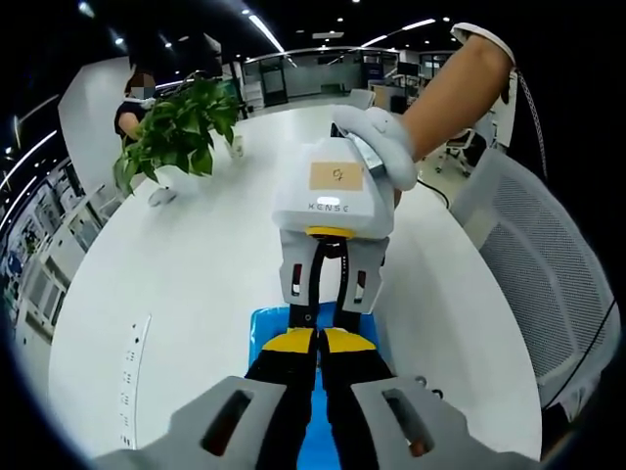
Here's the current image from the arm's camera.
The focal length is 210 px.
**Question:** Please tell me the depth of the spot at pixel (269, 94) as seen from the camera.
Options: 1965 mm | 3245 mm | 5357 mm | 1190 mm
**Answer:** 5357 mm

**Question:** Let me check the distance from the spot at pixel (269, 94) to the spot at pixel (215, 223).
Options: 6808 mm | 4161 mm
**Answer:** 6808 mm

**Question:** How far away does the spot at pixel (295, 309) sit from the point where this was shot?
Options: 342 mm | 163 mm
**Answer:** 163 mm

